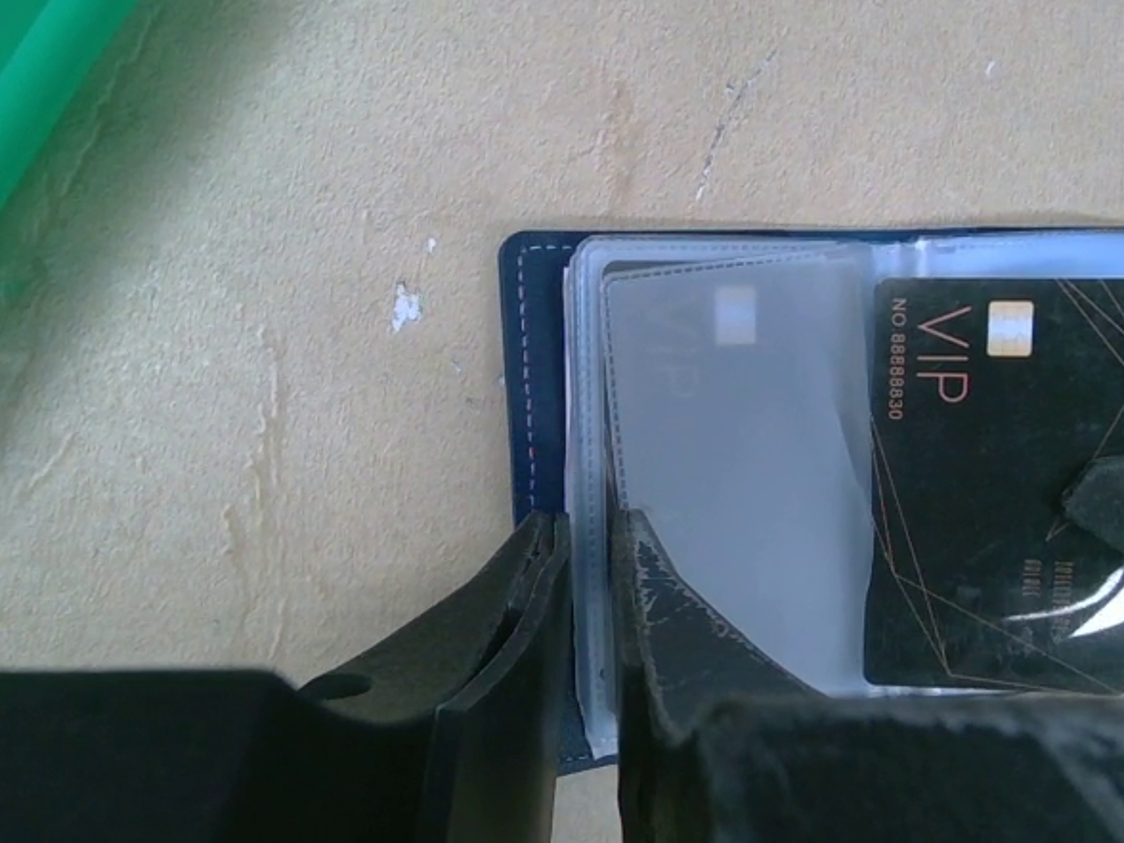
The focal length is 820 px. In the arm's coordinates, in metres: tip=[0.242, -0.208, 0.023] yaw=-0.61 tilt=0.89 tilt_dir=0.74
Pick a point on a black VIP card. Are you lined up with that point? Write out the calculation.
Black VIP card: pixel (1010, 356)
Where the gripper would land, going straight down: (574, 522)
Gap right in the picture ≈ 0.086 m
Gap up in the picture ≈ 0.033 m
Picture right, in the arm's axes = (cos(yaw), sin(yaw)) = (cos(-0.61), sin(-0.61)) = (0.820, -0.573)
Picture up, in the arm's axes = (-sin(yaw), cos(yaw)) = (0.573, 0.820)
Move = gap right · picture right + gap up · picture up = 0.086 · (0.820, -0.573) + 0.033 · (0.573, 0.820) = (0.089, -0.022) m
Target = tip + move = (0.242, -0.208) + (0.089, -0.022) = (0.331, -0.230) m
Length of the move = √(0.089² + (-0.022)²) = 0.092 m
Lined up (within 0.02 m)? 0.092 ≥ 0.02, so no
